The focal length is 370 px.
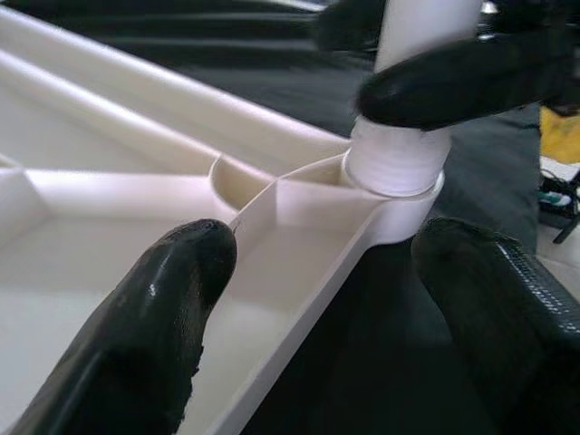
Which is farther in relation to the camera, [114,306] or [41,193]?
[41,193]

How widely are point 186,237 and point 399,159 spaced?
11.9cm

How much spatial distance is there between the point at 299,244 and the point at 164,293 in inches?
5.16

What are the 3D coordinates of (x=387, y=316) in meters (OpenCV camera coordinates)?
(0.047, 0.048, 0.183)

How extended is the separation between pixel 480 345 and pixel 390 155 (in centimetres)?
11.2

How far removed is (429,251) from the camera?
0.093 metres

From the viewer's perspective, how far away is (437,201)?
248 millimetres

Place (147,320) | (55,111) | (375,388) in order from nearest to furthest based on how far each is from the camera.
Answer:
(147,320) < (375,388) < (55,111)

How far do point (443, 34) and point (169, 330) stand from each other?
13.4cm

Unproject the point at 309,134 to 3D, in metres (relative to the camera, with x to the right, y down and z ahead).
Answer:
(0.011, -0.052, 0.229)

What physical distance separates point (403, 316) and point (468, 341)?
0.111m

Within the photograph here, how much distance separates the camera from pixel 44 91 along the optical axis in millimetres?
265

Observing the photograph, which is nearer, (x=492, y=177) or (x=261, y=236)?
(x=261, y=236)

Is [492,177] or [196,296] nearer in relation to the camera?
[196,296]

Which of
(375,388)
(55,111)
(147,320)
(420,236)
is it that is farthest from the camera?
(55,111)

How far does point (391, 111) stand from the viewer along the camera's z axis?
13.1cm

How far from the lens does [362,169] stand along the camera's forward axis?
0.183m

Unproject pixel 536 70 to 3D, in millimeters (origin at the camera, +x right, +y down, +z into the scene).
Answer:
(88, -54, 133)

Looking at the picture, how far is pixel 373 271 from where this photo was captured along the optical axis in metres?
0.200

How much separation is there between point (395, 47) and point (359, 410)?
0.478 ft

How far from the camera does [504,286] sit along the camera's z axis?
0.066 m

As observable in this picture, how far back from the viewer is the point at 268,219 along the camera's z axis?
19.4cm

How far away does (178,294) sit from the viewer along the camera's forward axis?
68mm
